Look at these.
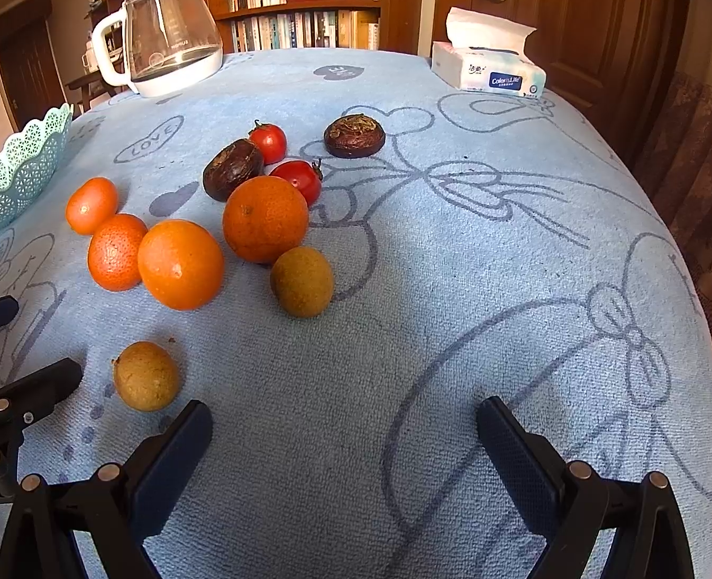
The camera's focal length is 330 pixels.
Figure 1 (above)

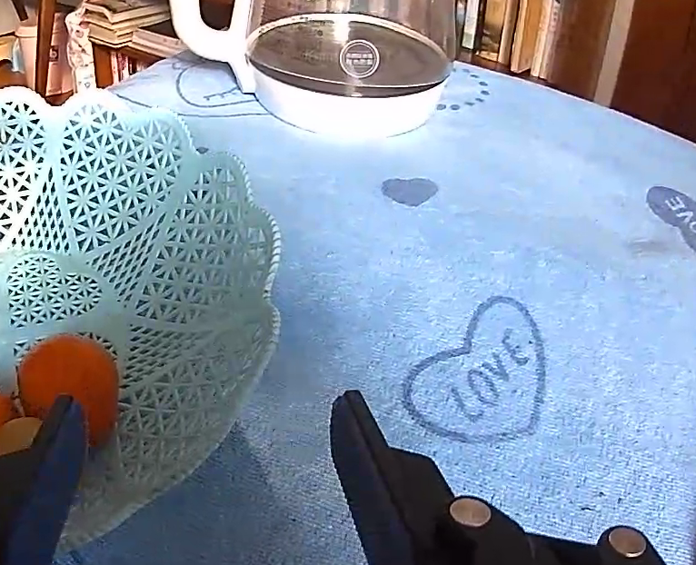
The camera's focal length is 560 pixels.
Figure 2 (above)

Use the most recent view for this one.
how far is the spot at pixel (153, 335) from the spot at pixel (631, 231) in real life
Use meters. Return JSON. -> {"result_m": 0.286}
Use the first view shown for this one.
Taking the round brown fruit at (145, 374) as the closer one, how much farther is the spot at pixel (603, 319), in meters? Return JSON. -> {"result_m": 0.040}
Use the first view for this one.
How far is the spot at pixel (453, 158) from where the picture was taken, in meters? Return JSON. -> {"result_m": 0.210}
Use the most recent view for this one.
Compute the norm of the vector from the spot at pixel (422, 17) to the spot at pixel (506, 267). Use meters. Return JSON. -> {"result_m": 0.167}
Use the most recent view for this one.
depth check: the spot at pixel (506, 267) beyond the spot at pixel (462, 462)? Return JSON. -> {"result": true}
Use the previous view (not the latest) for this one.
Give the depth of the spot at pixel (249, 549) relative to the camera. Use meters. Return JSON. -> {"result_m": 0.074}
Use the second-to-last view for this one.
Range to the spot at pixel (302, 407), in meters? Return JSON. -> {"result_m": 0.108}
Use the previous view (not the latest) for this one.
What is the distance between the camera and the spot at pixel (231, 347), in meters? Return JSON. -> {"result_m": 0.122}
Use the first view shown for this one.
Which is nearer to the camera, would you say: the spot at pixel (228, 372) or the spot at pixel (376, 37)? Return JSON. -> {"result": "spot at pixel (228, 372)"}
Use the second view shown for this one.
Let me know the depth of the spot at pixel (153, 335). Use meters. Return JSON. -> {"result_m": 0.209}
